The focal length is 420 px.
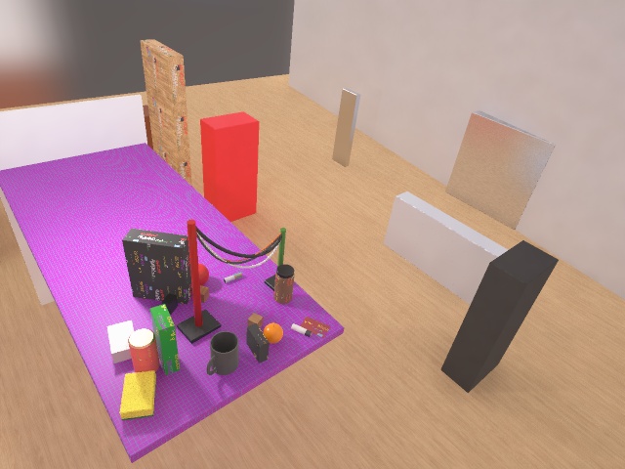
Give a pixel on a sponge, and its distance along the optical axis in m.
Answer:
(138, 395), 1.053 m

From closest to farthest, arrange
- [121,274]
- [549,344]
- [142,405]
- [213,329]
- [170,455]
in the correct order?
[142,405] → [213,329] → [121,274] → [170,455] → [549,344]

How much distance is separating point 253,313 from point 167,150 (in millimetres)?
1799

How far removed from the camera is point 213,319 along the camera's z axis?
4.258ft

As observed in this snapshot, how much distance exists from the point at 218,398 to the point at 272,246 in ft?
1.564

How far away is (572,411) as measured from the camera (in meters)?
2.158

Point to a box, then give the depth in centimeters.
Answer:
(120, 340), 116.8 centimeters

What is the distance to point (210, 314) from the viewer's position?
1.317 metres

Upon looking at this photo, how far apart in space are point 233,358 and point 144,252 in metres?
0.413

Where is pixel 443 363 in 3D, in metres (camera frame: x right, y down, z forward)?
(0.698, 0.688, 2.245)

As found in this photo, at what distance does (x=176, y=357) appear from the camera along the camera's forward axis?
1.123 metres

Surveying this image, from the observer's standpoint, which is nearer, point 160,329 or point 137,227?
point 160,329

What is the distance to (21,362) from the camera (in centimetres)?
205.4

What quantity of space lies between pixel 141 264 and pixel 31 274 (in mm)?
1353

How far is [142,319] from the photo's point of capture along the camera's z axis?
50.69 inches

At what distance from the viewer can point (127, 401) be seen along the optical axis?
1.037 meters

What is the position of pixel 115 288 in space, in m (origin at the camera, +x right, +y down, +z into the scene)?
(-0.643, 0.177, 1.380)

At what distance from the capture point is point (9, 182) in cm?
181.4

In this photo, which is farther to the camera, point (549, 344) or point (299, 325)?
point (549, 344)
